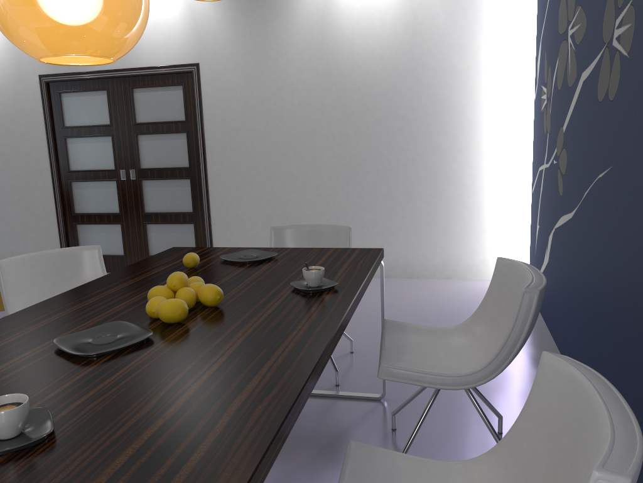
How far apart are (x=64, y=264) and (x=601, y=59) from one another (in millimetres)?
2783

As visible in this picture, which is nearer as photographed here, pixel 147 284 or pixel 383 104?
pixel 147 284

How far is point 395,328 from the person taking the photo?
94.9 inches

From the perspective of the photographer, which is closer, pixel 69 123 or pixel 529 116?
pixel 529 116

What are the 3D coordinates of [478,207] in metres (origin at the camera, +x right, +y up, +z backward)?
(1.39, 0.30, -4.94)

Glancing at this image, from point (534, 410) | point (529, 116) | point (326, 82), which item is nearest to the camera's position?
point (534, 410)

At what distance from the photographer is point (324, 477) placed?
2215mm

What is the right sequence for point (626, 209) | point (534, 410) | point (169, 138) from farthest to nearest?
point (169, 138)
point (626, 209)
point (534, 410)

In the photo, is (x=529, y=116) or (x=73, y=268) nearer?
(x=73, y=268)

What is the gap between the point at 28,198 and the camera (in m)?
5.96

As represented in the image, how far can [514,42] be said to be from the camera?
463 centimetres

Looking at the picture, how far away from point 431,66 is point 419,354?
329cm

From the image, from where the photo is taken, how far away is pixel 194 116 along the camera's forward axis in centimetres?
539

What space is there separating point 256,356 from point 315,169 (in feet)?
12.8

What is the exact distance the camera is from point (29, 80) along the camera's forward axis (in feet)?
18.7

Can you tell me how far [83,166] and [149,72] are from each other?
1.23 m

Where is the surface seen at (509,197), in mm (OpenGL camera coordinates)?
(1644, 387, -4867)

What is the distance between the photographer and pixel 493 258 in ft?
16.4

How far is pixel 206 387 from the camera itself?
125 centimetres

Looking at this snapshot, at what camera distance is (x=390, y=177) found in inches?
199

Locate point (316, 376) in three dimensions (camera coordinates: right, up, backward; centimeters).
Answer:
(-1, -33, -135)

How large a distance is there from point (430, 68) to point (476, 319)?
3.06 meters

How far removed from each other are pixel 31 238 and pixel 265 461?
5.92 m
